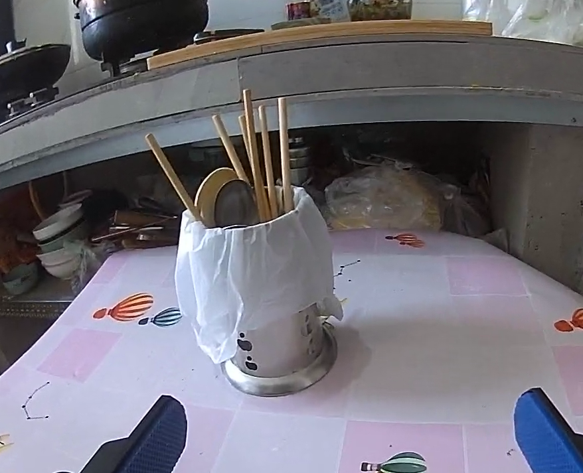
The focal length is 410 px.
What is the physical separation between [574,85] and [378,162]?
15.05 inches

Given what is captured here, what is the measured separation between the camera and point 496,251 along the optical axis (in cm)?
54.1

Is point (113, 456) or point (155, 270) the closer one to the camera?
point (113, 456)

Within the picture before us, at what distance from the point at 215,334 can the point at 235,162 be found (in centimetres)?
15.3

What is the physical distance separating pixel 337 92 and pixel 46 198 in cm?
112.2

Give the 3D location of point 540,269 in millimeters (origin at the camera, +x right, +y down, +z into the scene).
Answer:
(385, 44, 550)

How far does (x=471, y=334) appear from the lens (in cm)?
38.7

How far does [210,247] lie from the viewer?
30.1cm

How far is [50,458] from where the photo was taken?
302 millimetres

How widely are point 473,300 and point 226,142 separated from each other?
0.326m

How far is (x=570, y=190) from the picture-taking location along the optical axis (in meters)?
0.490

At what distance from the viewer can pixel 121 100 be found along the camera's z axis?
52.2 centimetres

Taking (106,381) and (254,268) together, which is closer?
(254,268)

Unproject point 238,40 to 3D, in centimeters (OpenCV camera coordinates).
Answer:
(-7.3, -24.9, 47.3)

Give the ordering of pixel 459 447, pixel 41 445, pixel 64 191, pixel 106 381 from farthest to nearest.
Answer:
pixel 64 191
pixel 106 381
pixel 41 445
pixel 459 447

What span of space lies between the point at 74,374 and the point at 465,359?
1.446 feet

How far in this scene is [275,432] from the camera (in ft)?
1.040

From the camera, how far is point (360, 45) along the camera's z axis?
436 millimetres

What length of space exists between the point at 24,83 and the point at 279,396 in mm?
941

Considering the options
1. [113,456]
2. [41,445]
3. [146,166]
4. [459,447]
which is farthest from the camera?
[146,166]

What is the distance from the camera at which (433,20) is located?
42.2 cm

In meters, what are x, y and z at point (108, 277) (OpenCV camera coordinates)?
(-0.301, 0.059, 0.620)

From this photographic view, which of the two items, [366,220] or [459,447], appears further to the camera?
[366,220]
